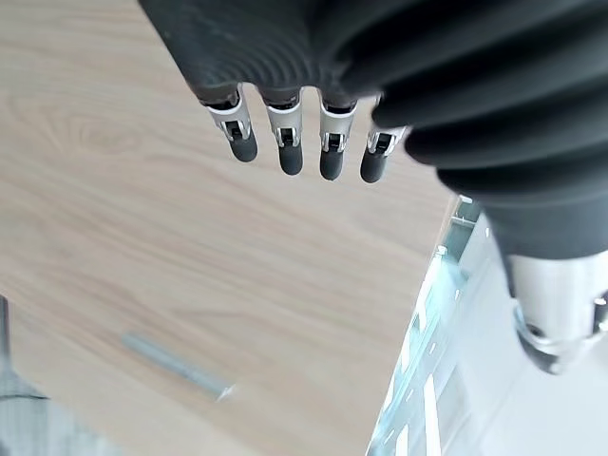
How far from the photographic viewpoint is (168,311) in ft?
1.570

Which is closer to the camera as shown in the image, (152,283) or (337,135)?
(337,135)

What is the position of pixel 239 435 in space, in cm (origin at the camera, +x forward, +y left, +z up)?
(48.3, 11.4, -31.0)

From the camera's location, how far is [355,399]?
0.412m

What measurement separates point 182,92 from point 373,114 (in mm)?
412

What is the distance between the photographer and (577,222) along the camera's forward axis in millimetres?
66

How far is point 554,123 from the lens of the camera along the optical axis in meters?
0.050

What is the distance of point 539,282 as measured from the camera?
11.3cm

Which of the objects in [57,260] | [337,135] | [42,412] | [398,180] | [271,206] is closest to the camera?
[337,135]

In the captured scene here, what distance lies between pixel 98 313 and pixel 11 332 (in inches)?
12.53

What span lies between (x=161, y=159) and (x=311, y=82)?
416 mm

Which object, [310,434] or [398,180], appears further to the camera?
[310,434]

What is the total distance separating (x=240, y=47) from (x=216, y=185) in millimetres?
361

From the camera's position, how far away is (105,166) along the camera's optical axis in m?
0.453

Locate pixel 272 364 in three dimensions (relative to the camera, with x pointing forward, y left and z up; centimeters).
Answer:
(44.2, 5.7, -17.8)

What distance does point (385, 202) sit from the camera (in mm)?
348

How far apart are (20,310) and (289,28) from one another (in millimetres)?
845

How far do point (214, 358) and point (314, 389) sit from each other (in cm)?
16.8

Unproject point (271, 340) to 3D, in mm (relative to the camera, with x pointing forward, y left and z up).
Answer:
(434, 57, -140)

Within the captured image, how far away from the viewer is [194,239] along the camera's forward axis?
1.432 feet

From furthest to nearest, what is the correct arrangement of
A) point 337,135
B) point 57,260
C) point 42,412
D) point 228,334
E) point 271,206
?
point 42,412 → point 57,260 → point 228,334 → point 271,206 → point 337,135

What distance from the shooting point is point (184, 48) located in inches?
2.96

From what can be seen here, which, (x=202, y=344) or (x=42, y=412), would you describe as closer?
(x=202, y=344)
